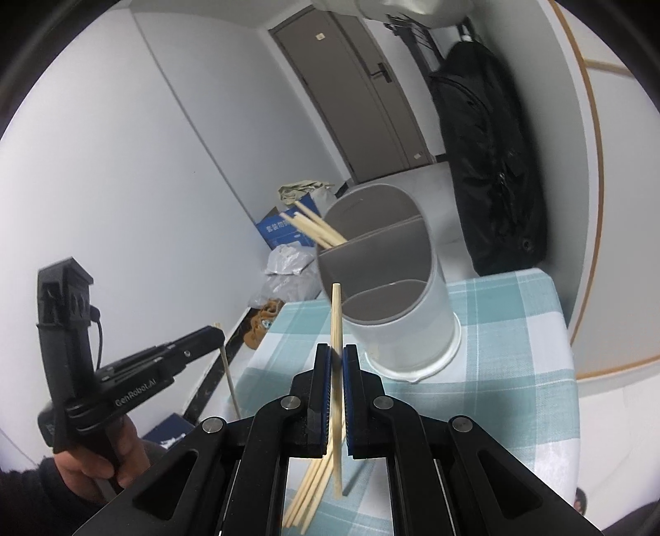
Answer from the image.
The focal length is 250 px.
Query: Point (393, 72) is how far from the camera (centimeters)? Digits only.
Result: 157.8
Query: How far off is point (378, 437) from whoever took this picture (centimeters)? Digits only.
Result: 6.8
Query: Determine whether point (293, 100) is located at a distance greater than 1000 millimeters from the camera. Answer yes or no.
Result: Yes
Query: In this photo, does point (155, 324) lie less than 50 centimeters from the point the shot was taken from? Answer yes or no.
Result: No
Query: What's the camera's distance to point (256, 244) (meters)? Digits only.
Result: 1.408
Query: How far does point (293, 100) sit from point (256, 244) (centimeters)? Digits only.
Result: 152.9
